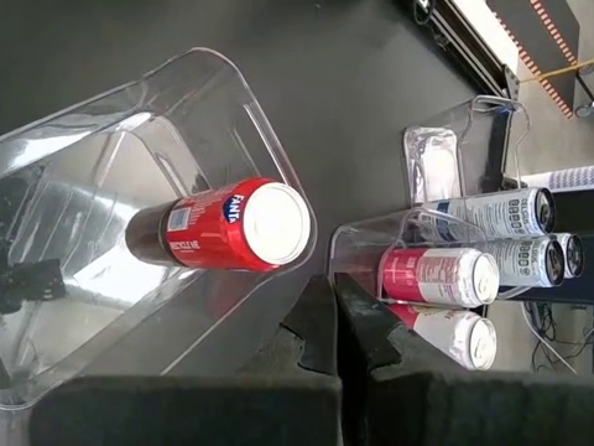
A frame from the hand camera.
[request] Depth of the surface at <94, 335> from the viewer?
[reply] About 30.4 centimeters
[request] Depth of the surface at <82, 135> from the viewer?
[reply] About 30.6 centimeters
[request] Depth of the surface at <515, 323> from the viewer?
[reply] About 253.4 centimeters
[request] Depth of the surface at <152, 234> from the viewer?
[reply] About 33.7 centimeters
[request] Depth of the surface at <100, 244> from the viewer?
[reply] About 31.1 centimeters
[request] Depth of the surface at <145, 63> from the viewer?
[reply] About 34.3 centimeters
